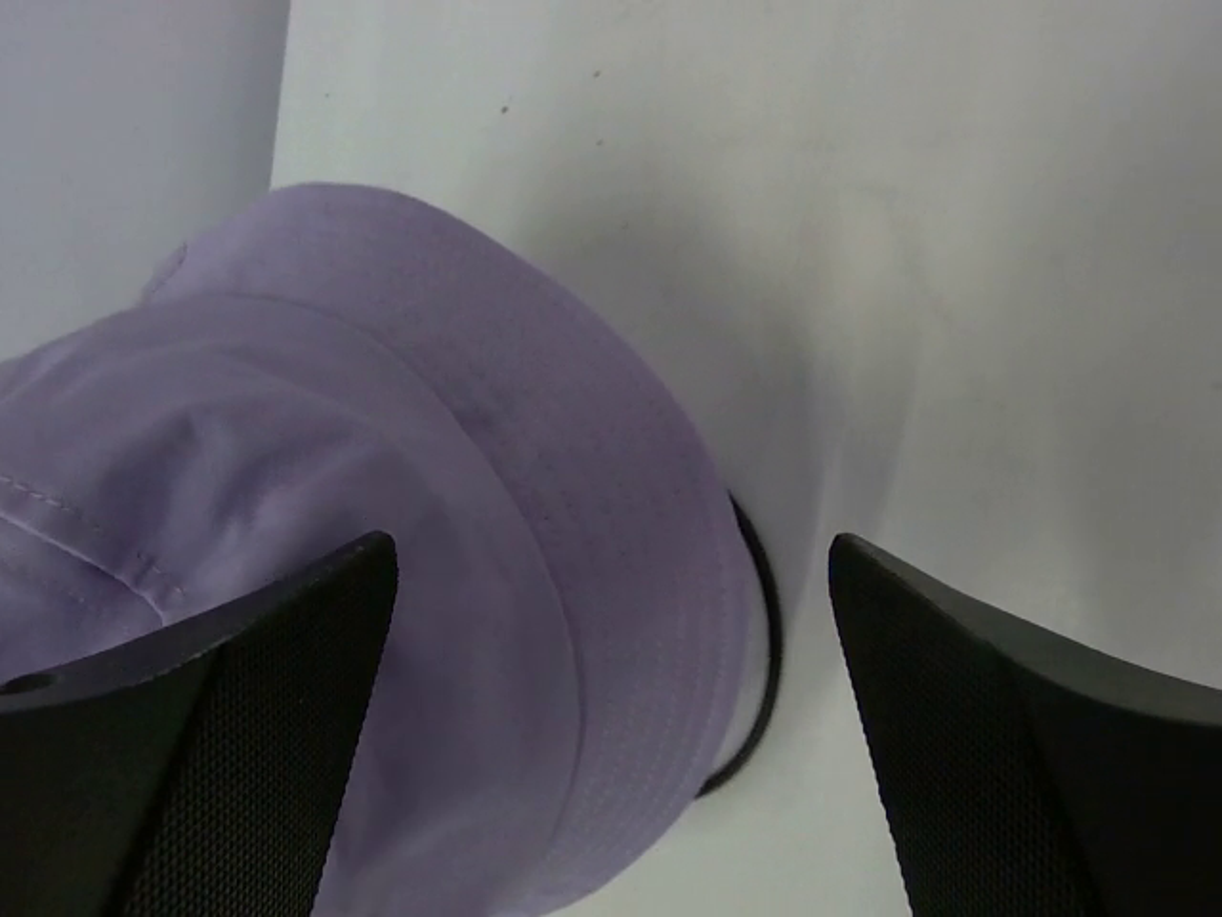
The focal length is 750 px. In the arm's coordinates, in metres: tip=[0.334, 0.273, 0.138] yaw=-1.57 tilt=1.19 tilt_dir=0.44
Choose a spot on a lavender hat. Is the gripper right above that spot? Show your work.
Lavender hat: pixel (340, 367)
Spot straight below the gripper: (900, 545)
Gap right in the image ≈ -0.059 m
Gap up in the image ≈ 0.042 m
Image right, in the arm's axes = (cos(yaw), sin(yaw)) = (cos(-1.57), sin(-1.57)) = (0.001, -1.000)
Image up, in the arm's axes = (-sin(yaw), cos(yaw)) = (1.000, 0.001)
Move = gap right × image right + gap up × image up = -0.059 × (0.001, -1.000) + 0.042 × (1.000, 0.001) = (0.042, 0.059) m
New position = tip + move = (0.334, 0.273) + (0.042, 0.059) = (0.376, 0.332) m
Length of the move = √(0.042² + 0.059²) = 0.072 m
Lined up (within 0.02 m)? 0.072 ≥ 0.02, so no
